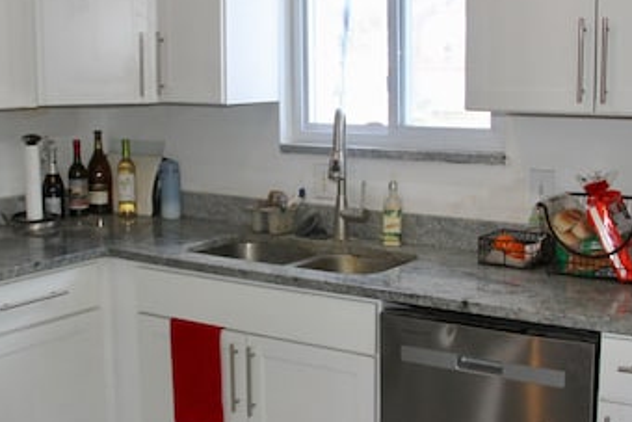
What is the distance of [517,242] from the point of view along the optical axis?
2992 millimetres

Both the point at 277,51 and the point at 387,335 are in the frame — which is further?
the point at 277,51

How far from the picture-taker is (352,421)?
9.51ft

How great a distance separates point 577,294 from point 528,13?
0.78 meters

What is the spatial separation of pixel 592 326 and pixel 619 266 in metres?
0.38

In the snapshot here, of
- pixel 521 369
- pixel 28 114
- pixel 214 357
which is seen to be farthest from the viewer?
pixel 28 114

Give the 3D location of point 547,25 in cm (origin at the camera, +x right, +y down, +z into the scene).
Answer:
(63, -51, 276)

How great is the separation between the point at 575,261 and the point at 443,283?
385 mm

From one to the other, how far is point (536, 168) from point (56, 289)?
1576mm

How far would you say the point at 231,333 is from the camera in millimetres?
3087

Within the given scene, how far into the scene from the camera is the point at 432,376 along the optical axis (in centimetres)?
271

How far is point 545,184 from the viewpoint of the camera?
315 centimetres

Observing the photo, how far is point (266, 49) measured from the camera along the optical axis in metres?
3.55

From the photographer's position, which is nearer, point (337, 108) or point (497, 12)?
point (497, 12)

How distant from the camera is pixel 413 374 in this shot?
2735 mm

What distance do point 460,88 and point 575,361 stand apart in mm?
1173

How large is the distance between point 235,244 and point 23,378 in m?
0.87

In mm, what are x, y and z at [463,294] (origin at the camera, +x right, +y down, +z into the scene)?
(394, 224, 2703)

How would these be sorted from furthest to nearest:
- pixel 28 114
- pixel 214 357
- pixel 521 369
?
pixel 28 114 > pixel 214 357 > pixel 521 369

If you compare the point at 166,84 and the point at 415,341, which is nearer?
the point at 415,341

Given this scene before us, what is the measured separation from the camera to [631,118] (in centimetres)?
275

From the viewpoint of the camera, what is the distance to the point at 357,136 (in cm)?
360

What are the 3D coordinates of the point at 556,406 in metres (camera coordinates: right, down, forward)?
(0.60, 0.49, 2.54)
